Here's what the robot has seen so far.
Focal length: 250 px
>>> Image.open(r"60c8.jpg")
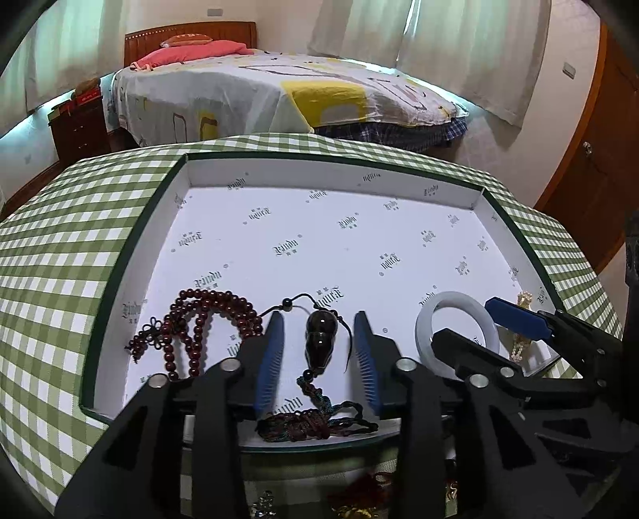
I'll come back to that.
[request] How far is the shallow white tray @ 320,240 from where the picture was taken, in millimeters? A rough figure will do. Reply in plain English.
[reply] I'd say 184mm.
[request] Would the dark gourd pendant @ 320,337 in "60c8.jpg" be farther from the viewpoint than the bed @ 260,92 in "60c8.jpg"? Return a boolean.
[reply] false
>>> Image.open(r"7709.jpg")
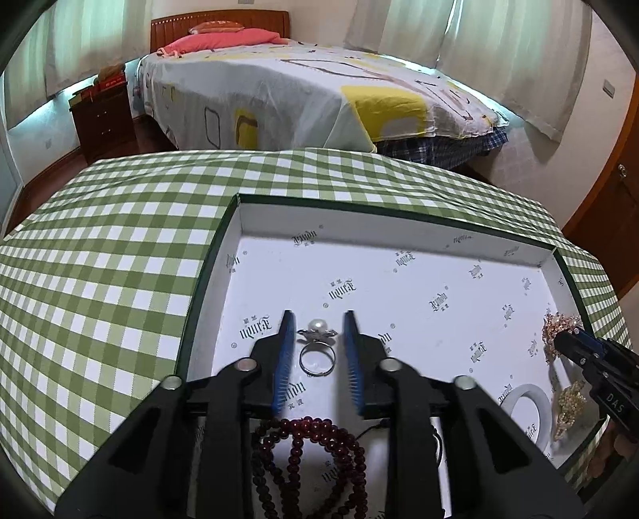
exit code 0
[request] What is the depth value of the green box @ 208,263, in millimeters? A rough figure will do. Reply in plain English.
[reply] 119mm.
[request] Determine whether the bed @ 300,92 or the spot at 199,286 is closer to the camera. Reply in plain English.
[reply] Should be the spot at 199,286.
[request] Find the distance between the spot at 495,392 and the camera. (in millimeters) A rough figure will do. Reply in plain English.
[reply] It's about 118mm away.
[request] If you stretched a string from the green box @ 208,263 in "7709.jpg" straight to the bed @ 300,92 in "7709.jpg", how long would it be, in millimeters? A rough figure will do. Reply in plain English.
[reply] The distance is about 306mm.
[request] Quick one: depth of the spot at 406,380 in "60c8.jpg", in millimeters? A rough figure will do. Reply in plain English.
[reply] About 70mm.
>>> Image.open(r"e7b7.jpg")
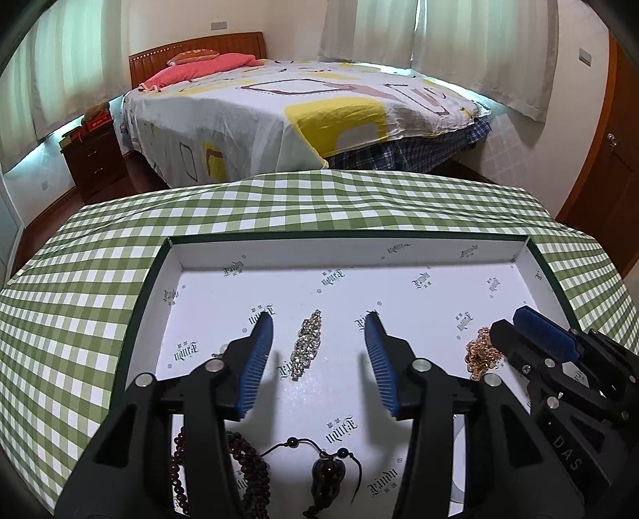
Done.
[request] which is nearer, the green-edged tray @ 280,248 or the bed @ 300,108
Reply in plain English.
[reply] That would be the green-edged tray.
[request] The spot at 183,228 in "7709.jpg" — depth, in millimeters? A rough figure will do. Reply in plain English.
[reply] Its depth is about 173mm.
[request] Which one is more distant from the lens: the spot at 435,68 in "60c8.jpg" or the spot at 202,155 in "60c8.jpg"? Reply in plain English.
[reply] Looks like the spot at 435,68 in "60c8.jpg".
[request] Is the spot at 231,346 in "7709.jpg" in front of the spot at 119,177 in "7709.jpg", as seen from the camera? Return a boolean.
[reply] true
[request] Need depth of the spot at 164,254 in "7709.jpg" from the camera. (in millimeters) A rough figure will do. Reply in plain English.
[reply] About 155mm from the camera.
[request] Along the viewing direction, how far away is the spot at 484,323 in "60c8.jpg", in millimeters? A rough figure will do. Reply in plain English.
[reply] About 148mm.
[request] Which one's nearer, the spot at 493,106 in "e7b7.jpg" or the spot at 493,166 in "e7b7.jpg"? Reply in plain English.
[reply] That would be the spot at 493,106 in "e7b7.jpg".
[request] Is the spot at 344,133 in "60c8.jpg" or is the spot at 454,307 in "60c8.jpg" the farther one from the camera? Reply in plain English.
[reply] Farther: the spot at 344,133 in "60c8.jpg"
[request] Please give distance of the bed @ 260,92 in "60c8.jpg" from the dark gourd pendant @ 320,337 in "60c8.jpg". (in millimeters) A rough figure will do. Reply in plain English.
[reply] 390mm or so.
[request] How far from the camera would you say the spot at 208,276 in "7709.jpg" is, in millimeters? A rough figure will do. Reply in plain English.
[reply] Close to 117mm.
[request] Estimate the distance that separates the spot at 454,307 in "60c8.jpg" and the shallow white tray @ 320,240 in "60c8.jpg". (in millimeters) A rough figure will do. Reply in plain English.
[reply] About 114mm apart.
